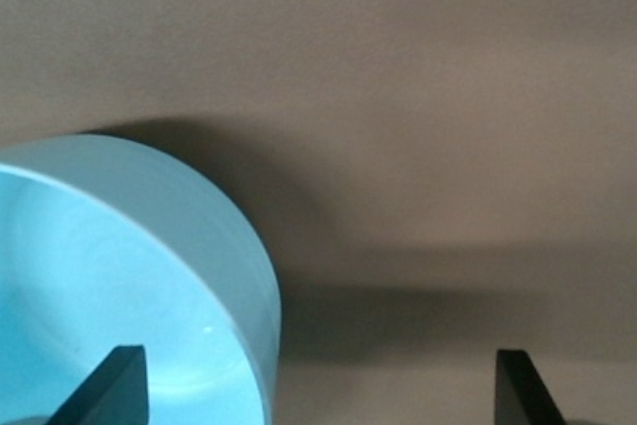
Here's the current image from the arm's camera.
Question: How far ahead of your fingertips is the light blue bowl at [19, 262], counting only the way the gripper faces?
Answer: Roughly 0.031 m ahead of the tips.

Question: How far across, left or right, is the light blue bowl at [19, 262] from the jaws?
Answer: Something like 0.099 m left.

